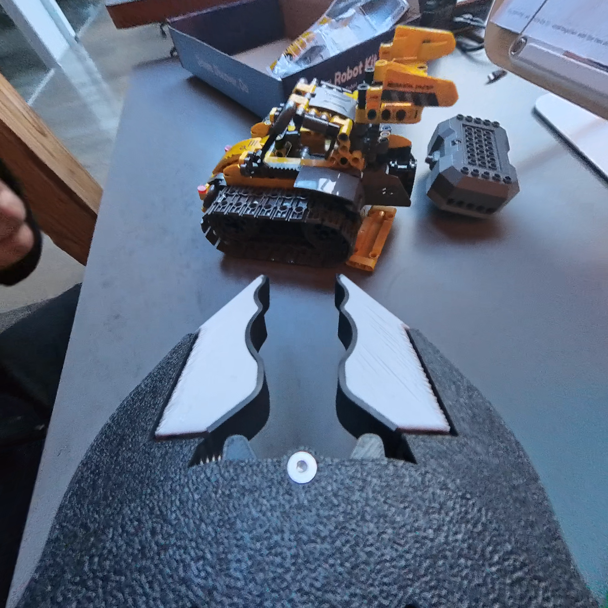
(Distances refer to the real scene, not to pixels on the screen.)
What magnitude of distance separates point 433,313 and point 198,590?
0.188m

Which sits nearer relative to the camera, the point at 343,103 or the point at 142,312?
the point at 343,103

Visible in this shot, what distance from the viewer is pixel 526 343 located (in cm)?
16.8

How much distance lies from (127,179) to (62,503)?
330 mm

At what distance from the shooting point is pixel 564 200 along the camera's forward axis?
0.740ft

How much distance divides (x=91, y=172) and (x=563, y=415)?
2397 mm

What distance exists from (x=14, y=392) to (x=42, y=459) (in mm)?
128

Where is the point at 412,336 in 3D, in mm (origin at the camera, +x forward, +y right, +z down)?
(93, 39, 12)

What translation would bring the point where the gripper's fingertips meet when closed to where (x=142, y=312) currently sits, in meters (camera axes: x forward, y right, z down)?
(0.060, -0.134, 0.021)

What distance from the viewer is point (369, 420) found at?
6.6cm

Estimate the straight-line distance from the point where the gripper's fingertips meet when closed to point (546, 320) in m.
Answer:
0.169

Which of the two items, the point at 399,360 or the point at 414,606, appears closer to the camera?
the point at 414,606

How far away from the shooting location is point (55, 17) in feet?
10.905

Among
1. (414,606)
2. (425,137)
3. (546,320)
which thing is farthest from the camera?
(425,137)

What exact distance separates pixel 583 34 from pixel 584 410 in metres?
0.273

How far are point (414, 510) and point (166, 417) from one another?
58mm

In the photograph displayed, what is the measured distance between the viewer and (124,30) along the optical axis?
11.490 ft

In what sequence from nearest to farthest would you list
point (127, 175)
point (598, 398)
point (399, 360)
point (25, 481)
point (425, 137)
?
point (399, 360) → point (598, 398) → point (25, 481) → point (425, 137) → point (127, 175)

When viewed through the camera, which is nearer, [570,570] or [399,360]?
[570,570]

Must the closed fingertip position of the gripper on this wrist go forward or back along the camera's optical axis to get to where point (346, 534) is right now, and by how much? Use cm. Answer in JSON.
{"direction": "back", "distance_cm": 11.0}

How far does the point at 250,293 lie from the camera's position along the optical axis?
0.117 meters

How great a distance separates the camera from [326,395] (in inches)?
6.48

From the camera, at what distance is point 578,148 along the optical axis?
252 millimetres

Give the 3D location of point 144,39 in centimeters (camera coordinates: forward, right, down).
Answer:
(319.5, -199.7, -331.7)

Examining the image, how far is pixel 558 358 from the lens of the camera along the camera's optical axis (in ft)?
0.527

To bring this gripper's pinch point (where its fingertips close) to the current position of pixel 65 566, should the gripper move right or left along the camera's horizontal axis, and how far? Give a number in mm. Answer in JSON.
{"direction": "left", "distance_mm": 39}

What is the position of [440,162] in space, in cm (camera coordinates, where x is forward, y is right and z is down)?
(21.0, 11.2, -11.7)
